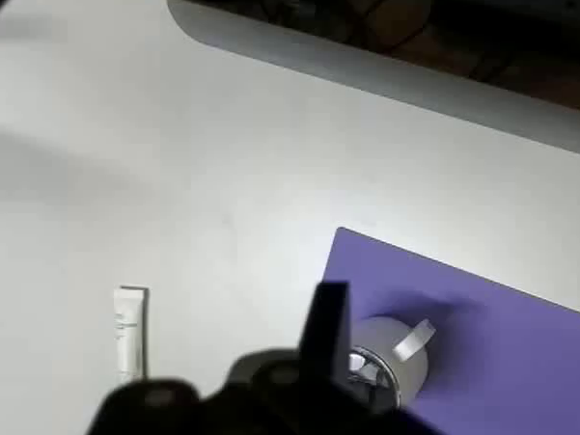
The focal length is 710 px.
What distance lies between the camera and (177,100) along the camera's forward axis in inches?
28.36

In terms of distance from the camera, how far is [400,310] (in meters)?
0.644

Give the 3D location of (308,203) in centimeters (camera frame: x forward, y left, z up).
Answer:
(67.3, -1.8, 1.3)

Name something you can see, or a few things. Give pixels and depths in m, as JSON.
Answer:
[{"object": "cup", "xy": [380, 332], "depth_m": 0.600}, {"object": "lid", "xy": [371, 371], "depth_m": 0.573}]

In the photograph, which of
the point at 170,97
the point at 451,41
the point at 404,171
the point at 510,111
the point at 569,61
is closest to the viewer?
the point at 510,111

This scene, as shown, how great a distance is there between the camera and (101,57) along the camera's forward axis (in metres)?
0.751

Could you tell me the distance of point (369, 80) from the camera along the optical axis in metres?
0.641

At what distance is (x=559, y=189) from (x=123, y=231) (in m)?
0.438

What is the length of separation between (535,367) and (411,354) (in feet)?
0.417

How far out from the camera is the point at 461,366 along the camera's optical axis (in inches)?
24.67

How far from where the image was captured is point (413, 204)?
630 millimetres

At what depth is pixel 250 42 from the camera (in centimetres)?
68.7

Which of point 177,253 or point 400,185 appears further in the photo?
point 177,253

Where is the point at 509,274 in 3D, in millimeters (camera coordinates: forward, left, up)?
(600, -192, -50)

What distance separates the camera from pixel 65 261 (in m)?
0.798

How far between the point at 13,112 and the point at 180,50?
0.209 metres

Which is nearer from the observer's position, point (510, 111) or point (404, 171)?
point (510, 111)

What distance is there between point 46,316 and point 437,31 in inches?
34.47
